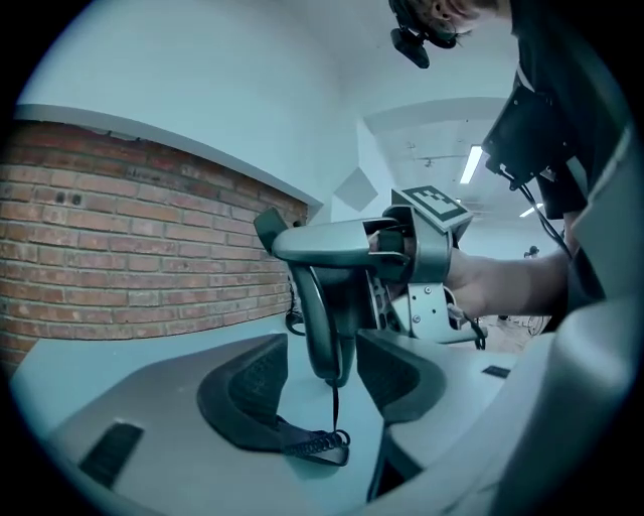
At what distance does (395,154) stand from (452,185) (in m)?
2.10

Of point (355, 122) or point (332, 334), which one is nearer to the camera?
point (332, 334)

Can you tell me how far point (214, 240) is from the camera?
0.54 meters

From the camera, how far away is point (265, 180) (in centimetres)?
62.3

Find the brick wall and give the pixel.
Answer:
[131,252]

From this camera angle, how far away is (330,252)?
0.12 metres

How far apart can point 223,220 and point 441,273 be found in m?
0.70

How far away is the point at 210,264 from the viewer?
1.729 ft

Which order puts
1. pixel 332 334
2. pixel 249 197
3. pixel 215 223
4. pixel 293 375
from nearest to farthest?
1. pixel 332 334
2. pixel 293 375
3. pixel 215 223
4. pixel 249 197

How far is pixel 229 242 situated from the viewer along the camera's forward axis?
0.59 m

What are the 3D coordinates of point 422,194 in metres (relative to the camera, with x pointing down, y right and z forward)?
(-0.063, 0.101, 0.133)

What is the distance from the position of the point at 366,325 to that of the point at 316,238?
9.4 centimetres

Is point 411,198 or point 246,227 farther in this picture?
point 246,227

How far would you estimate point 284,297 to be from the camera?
0.86 meters

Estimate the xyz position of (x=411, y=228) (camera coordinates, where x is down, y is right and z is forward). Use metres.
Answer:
(-0.025, 0.078, 0.123)

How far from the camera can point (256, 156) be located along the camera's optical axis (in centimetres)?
50.7

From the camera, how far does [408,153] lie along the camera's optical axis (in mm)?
2402

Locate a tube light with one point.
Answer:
(470,164)
